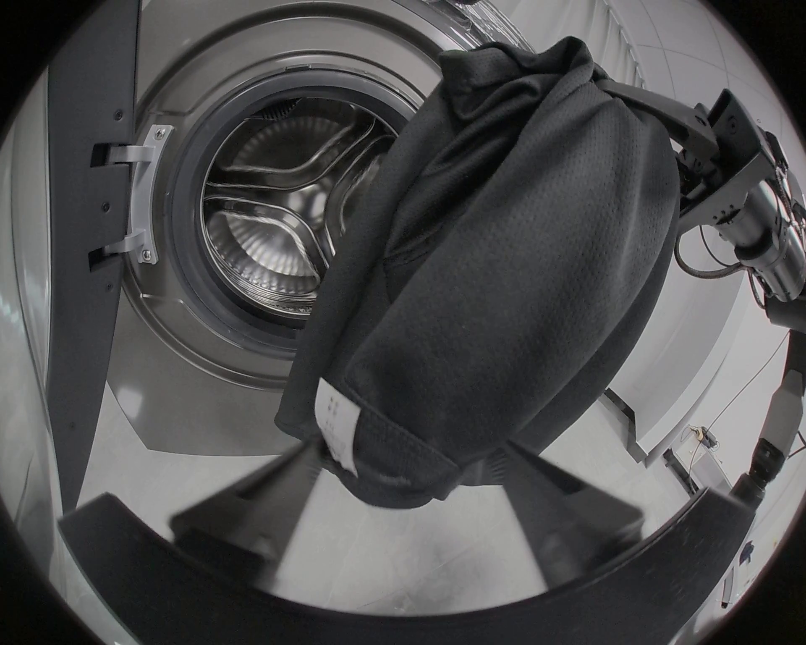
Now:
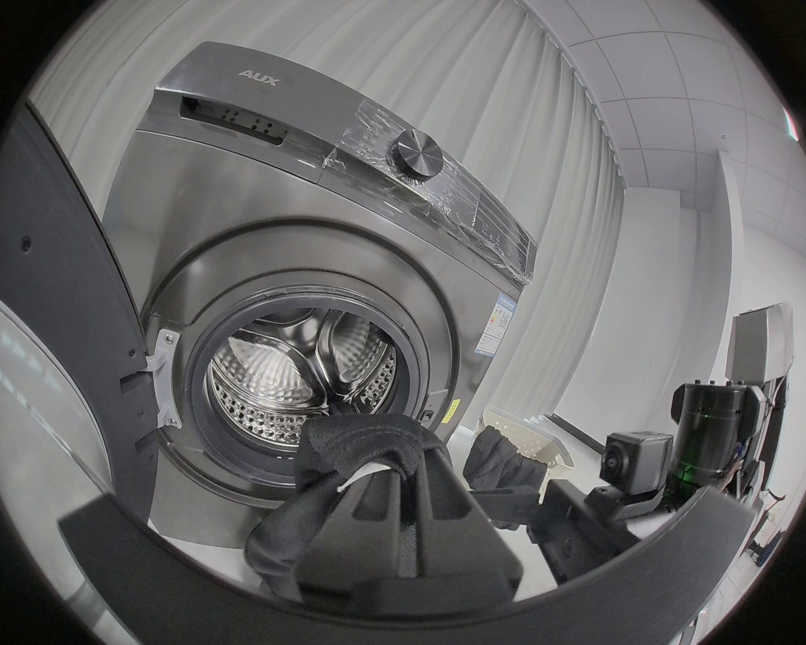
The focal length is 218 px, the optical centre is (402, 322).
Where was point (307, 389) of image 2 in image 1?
[314, 275]
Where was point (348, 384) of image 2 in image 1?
hidden
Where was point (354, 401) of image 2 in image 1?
hidden
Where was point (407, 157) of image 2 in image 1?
out of view
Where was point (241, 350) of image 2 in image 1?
[240, 229]
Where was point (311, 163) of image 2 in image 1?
out of view
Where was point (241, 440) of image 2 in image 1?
[232, 300]
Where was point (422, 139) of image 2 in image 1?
out of view
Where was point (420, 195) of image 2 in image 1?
[459, 12]
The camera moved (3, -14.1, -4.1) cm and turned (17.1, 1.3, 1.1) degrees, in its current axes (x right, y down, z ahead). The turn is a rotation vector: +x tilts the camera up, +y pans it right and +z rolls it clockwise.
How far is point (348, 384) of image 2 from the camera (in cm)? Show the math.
Same point in image 1: hidden, so can't triangulate
Depth ≈ 62.6 cm
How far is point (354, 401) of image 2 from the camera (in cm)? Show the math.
Same point in image 1: hidden, so can't triangulate
Depth ≈ 62.2 cm
